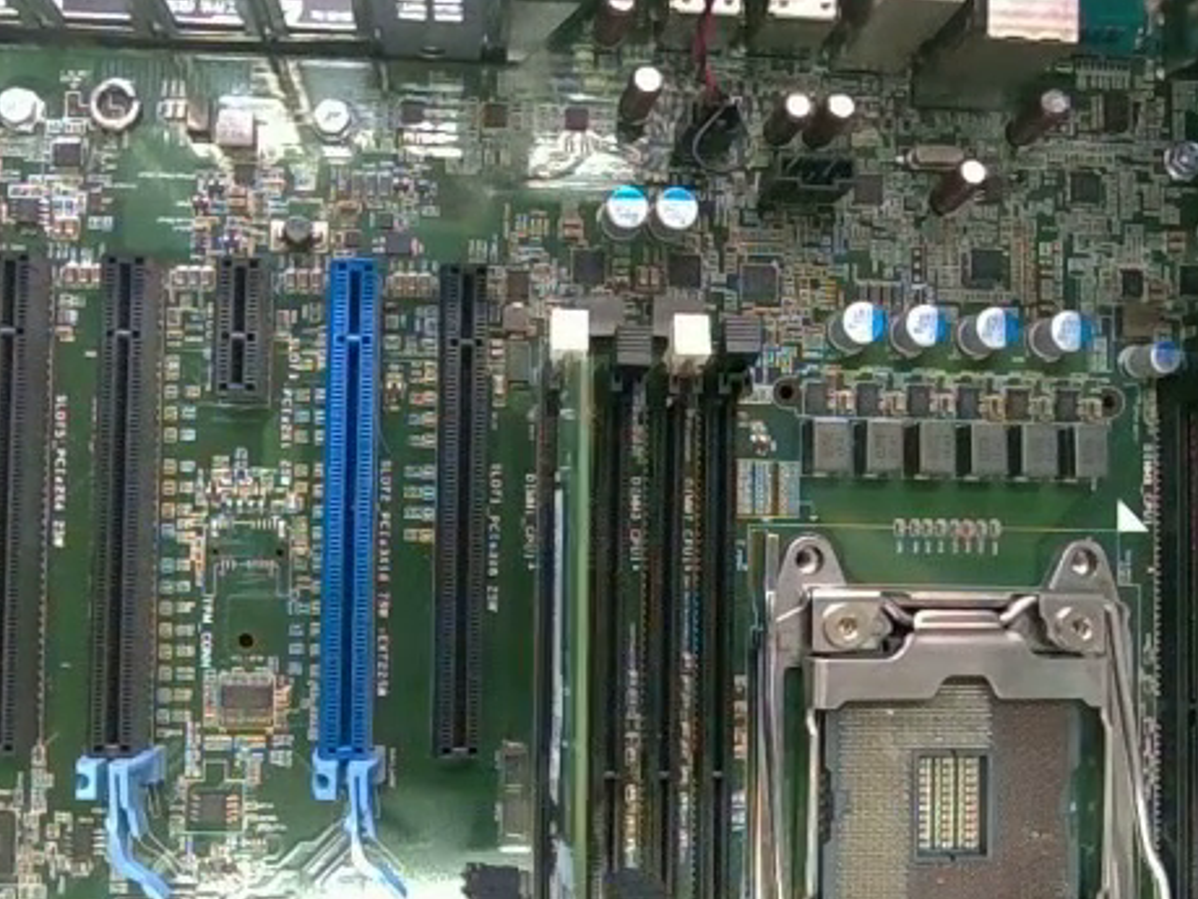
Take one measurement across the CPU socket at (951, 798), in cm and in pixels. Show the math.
Real size ≈ 7.8 cm
Endpoints: (756, 794), (1144, 802)
Apparent size = √((1144 - 756)² + (802 - 794)²) = 388 px
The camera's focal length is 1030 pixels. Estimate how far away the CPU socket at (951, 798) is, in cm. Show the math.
Depth = focal length · real size / apparent size = 1030 · 7.8 / 388 = 20.7 cm
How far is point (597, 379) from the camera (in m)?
0.194
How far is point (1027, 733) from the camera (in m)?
0.198
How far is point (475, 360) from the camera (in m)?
0.193
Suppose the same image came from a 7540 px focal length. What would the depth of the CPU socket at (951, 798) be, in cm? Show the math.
Depth = focal length · real size / apparent size = 7540 · 7.8 / 388 = 151.6 cm
